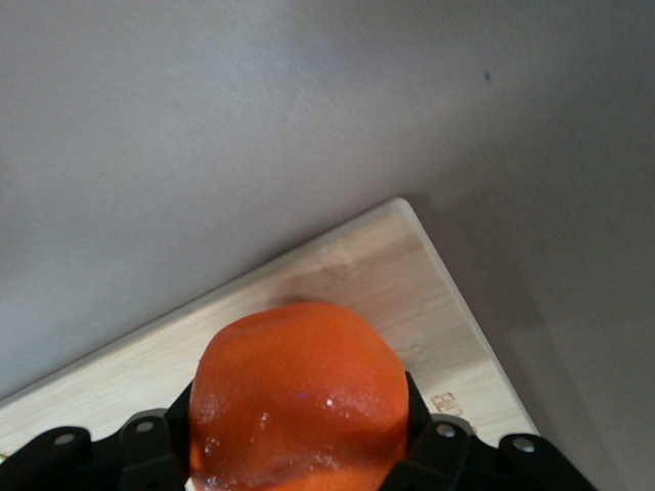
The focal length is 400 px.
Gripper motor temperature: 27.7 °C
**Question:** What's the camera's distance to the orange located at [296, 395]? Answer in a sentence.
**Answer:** Along the camera's viewing axis, the orange located at [296, 395] is 11.5cm out.

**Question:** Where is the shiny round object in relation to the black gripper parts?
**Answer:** The shiny round object is between the black gripper parts.

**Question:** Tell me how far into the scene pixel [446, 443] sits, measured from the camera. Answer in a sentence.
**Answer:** As far as I can tell, pixel [446, 443] is 10.6cm from the camera.

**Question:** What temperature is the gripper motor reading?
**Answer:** The gripper motor is reading 27.7 °C.

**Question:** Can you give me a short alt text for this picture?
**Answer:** A shiny orange object between black gripper fingers, above a pale wooden board on a grey surface.

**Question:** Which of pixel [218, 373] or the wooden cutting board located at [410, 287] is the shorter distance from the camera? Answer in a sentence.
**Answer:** When pixel [218, 373] and the wooden cutting board located at [410, 287] are compared by distance to the camera, the closer is pixel [218, 373].

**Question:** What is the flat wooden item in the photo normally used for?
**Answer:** It looks like a cutting board, which is normally used as a surface for chopping food.

